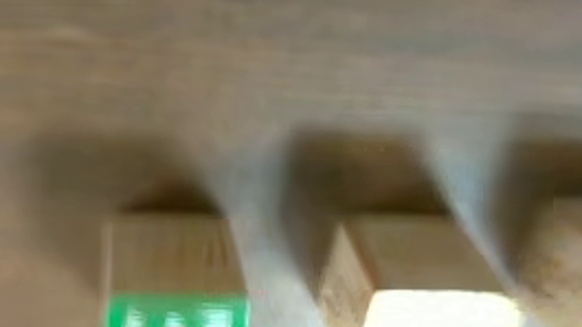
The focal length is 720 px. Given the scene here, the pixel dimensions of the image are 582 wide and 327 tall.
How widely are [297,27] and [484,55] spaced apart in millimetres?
40

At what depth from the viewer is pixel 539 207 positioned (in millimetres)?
185

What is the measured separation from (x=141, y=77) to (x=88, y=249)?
0.046 meters

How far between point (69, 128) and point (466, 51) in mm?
85

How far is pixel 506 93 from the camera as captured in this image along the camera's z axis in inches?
6.58

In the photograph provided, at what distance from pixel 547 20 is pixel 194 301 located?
0.092 meters

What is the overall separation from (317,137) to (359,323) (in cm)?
4.1

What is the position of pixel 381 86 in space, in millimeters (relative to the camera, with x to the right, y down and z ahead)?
(18, -16, 160)

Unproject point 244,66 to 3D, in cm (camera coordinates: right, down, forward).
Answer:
(-1.0, -2.0, 15.1)

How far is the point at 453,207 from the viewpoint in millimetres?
180

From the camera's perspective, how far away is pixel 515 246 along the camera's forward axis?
19.0cm

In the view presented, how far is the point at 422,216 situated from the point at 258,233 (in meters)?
0.039

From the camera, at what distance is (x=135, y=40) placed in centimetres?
14.3

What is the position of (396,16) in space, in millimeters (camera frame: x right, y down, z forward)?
(20, -29, 153)

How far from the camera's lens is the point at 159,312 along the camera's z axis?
139 mm

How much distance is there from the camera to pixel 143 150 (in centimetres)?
15.5

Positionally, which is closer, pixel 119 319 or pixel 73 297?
pixel 119 319

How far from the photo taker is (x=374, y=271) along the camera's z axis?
0.156 meters

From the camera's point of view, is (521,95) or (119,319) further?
(521,95)

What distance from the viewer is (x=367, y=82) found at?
159mm

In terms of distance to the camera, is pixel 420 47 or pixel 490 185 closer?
pixel 420 47
